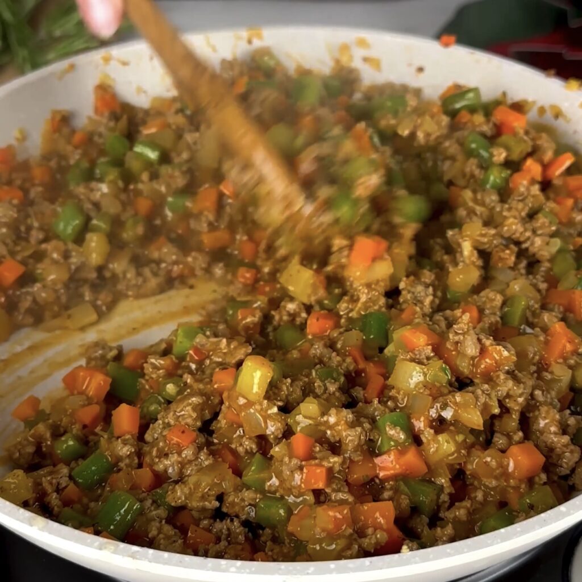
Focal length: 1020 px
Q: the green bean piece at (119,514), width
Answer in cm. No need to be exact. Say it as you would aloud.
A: One centimetre
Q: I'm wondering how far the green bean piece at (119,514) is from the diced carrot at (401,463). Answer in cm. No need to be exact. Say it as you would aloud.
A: Nine centimetres
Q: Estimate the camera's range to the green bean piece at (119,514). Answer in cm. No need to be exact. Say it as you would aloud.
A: Thirty centimetres
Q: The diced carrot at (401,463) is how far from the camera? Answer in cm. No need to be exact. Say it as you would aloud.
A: Thirty-one centimetres
